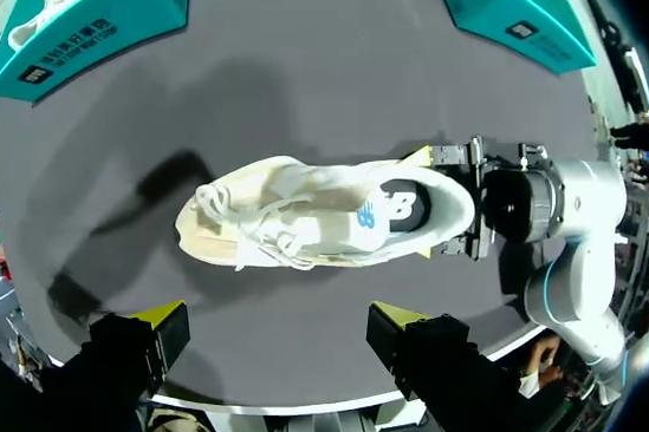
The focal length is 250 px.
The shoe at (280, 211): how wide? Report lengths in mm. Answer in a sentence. To grasp the shoe at (280, 211), the gripper must open about 83 mm.
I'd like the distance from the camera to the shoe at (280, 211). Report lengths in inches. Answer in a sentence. The z-distance from the camera to the shoe at (280, 211) is 8.0 in.
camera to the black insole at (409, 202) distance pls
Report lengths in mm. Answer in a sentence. The distance from the camera to the black insole at (409, 202) is 243 mm.
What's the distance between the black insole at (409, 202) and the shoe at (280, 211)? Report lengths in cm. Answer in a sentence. The straight-line distance between the black insole at (409, 202) and the shoe at (280, 211) is 14.0 cm.
